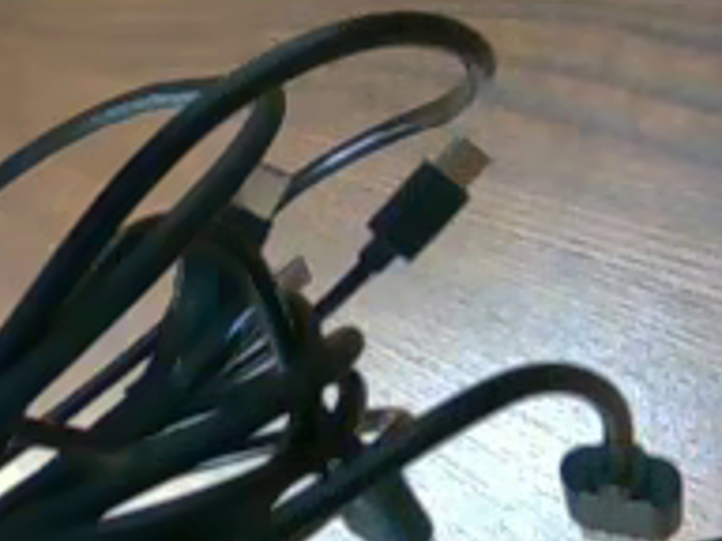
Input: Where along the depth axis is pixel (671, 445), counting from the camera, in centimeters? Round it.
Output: around 27 cm
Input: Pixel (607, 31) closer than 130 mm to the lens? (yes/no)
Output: no
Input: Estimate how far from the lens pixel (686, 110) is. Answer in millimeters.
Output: around 263 mm
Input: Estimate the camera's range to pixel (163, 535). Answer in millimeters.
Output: around 129 mm
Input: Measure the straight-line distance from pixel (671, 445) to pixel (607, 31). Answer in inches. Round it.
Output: around 3 in
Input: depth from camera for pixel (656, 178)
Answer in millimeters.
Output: around 271 mm
